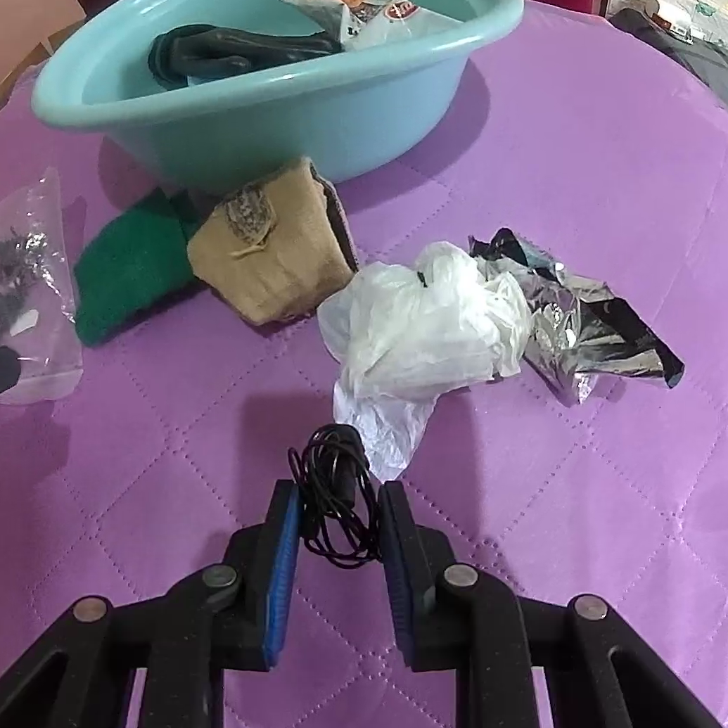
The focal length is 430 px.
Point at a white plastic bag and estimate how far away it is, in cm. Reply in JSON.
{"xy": [427, 330], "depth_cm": 12.8}
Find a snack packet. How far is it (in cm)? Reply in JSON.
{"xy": [361, 13], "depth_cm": 17.8}
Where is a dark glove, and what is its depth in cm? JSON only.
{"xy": [197, 50], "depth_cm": 18.6}
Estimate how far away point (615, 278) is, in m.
0.17
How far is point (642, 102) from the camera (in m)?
0.21
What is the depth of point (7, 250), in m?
0.22
